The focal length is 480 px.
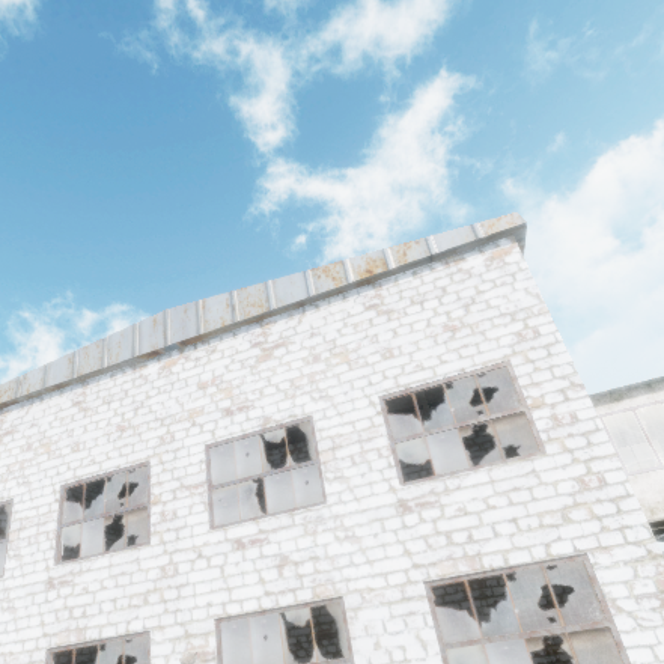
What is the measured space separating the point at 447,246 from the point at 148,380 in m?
8.71

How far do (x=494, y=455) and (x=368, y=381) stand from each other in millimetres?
9774

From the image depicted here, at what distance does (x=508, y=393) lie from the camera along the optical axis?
17227 millimetres

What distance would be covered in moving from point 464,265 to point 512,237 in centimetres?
127

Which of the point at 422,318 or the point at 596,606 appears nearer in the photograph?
the point at 422,318

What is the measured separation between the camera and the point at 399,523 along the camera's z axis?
950 centimetres

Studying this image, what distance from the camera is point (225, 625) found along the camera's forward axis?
17.9 m

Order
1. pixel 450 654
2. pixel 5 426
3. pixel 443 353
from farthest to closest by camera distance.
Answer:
pixel 450 654 → pixel 5 426 → pixel 443 353

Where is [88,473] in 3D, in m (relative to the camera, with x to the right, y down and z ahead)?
(-6.62, 3.85, 12.22)

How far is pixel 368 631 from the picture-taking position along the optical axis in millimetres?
8641

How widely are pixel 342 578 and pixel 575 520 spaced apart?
177 inches

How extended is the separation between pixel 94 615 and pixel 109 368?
657cm

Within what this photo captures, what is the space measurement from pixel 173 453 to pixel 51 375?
17.4ft

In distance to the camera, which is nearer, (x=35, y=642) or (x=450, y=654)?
(x=35, y=642)

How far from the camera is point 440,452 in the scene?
63.0ft

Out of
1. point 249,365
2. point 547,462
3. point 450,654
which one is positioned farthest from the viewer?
point 450,654

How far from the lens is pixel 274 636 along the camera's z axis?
1726 centimetres

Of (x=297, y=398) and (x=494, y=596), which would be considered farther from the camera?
(x=494, y=596)

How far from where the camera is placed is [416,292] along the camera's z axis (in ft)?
39.8

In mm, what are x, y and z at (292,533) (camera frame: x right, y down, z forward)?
(-862, 4397, 9957)

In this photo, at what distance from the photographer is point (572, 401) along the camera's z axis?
9834 mm

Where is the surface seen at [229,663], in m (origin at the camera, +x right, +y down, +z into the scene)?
(-4.00, 12.96, 17.17)

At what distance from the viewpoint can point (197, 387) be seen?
1258 cm
